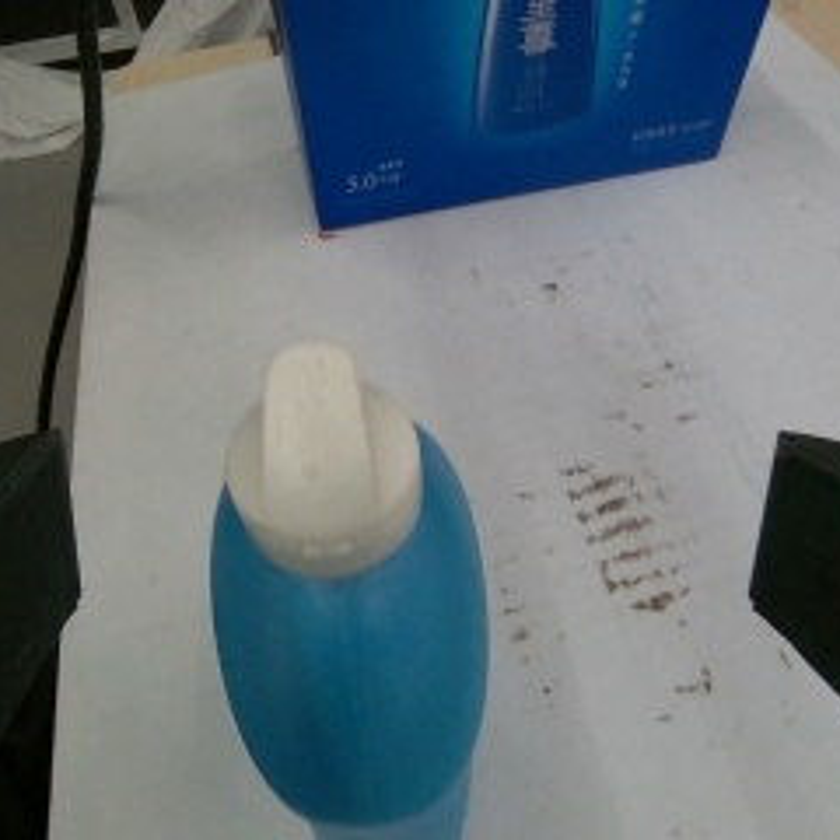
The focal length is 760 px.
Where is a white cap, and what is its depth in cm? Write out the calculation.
Position in the image: (323, 446)
Edges: (260, 407), (396, 543)
Size in the image = √((396 − 260)² + (543 − 407)²) = 192 px
Actual size ≈ 3.1 cm
Distance from the camera = focal length × actual size ÷ size in the image = 760 × 3.1 ÷ 192 = 12.3 cm
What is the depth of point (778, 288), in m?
0.389
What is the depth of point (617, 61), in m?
0.396
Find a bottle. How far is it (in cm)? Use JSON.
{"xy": [344, 561], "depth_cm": 12.3}
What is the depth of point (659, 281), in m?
0.400
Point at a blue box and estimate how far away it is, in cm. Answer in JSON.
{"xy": [474, 99], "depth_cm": 40.2}
